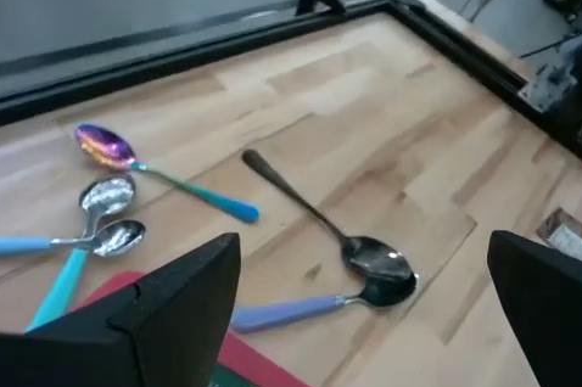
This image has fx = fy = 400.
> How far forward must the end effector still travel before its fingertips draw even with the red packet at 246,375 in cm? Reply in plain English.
The red packet at 246,375 lies ahead of the gripper tips, along the gripper axis, by 8.7 centimeters.
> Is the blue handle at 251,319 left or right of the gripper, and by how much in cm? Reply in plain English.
Measured sideways from the fingers, the position of the blue handle at 251,319 is 7.0 centimeters to the left.
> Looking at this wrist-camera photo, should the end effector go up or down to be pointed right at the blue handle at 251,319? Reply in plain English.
As shown by the wrist cam, the gripper reaches the blue handle at 251,319 in aim by moving down.
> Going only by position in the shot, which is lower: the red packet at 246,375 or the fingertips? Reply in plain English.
The red packet at 246,375 is lower in the shot.
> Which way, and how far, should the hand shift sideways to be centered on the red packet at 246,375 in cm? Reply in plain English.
Measured sideways from the fingers, the position of the red packet at 246,375 is 6.1 centimeters to the left.
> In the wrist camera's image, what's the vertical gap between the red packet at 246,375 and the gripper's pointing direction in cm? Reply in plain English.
In the wrist camera image, the vertical offset of the red packet at 246,375 from the gripper's pointing line is 13.8 centimeters down.
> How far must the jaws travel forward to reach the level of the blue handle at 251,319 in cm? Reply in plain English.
Along the tool axis, the blue handle at 251,319 sits beyond the tool tip by 14.9 centimeters.
